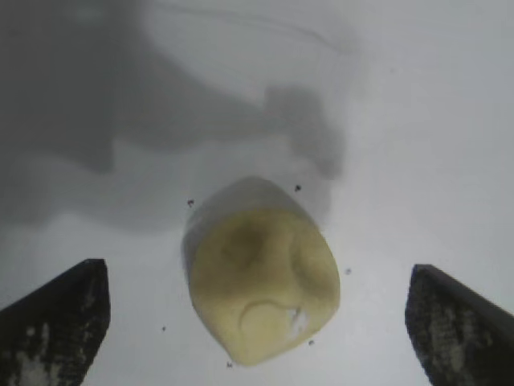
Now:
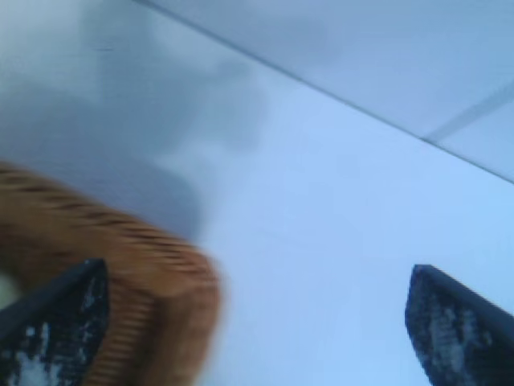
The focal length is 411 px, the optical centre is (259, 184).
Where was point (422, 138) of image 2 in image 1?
out of view
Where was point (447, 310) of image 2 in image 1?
on the gripper
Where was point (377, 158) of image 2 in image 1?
out of view
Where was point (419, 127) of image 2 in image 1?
out of view
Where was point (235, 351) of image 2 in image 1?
out of view
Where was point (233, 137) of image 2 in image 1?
out of view
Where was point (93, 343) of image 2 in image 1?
on the gripper
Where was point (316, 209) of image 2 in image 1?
out of view
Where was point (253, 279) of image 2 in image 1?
out of view
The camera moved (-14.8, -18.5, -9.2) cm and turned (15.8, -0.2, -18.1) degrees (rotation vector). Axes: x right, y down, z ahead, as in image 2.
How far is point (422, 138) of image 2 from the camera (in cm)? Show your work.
Same point in image 1: out of view, so can't triangulate
Estimated depth ≈ 32.9 cm
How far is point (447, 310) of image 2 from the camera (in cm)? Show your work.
Same point in image 1: it moves with the camera, so can't triangulate
Estimated depth ≈ 10.0 cm
